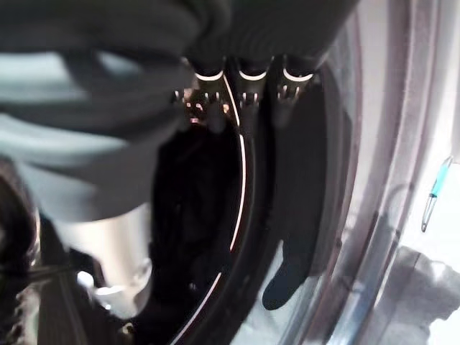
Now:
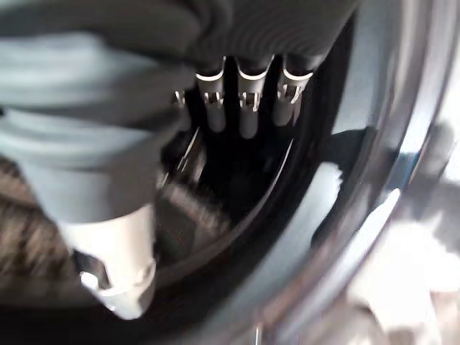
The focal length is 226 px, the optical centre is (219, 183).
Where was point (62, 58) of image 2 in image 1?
moved
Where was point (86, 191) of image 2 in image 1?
on the gripper
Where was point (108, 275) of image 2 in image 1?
on the gripper
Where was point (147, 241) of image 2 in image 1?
on the gripper
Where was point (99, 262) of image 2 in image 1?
on the gripper
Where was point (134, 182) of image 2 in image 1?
on the gripper
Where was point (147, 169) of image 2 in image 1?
on the gripper
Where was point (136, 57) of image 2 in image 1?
on the gripper
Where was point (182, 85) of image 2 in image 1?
on the gripper
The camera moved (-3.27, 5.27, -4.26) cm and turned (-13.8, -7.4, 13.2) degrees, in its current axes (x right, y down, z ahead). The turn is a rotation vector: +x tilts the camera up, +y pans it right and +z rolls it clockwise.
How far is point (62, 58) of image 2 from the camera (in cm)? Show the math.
Match in image 1: it moved, so can't triangulate
Depth ~ 4.2 cm
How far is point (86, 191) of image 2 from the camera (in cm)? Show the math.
Match in image 1: it moves with the camera, so can't triangulate
Depth ~ 5.8 cm
